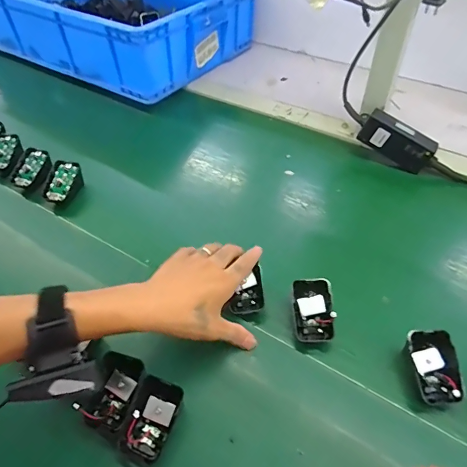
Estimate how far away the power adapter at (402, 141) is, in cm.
61.3
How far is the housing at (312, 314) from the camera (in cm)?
44.1
